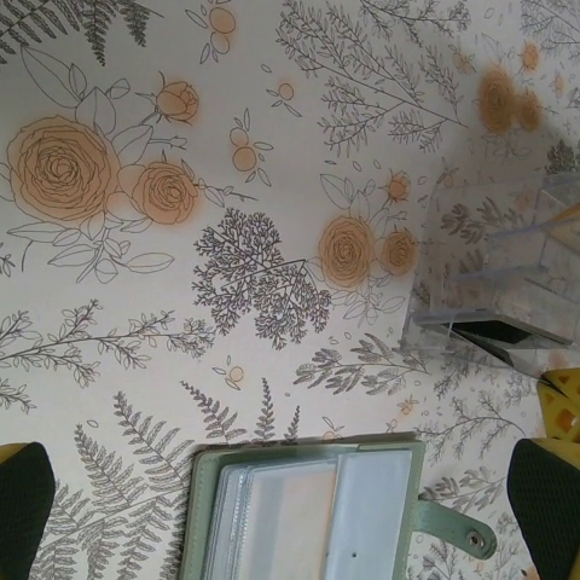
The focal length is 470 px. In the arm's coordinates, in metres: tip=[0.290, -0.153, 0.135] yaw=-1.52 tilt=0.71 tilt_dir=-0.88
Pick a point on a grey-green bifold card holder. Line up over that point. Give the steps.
Grey-green bifold card holder: pixel (334, 510)
Where the gripper would land: (111, 363)
Error right in the image ≈ 0.113 m
Error up in the image ≈ -0.094 m
Image right, in the arm's axes = (cos(yaw), sin(yaw)) = (cos(-1.52), sin(-1.52)) = (0.051, -0.999)
Image up, in the arm's axes = (-sin(yaw), cos(yaw)) = (0.999, 0.051)
Move = error right * image right + error up * image up = 0.113 * (0.051, -0.999) + (-0.094) * (0.999, 0.051) = (-0.088, -0.118) m
Goal = tip + move = (0.290, -0.153) + (-0.088, -0.118) = (0.202, -0.271) m
Length of the move = sqrt((-0.088)^2 + (-0.118)^2) = 0.147 m
Lined up before moving (within 0.02 m)? 0.147 >= 0.02, so no
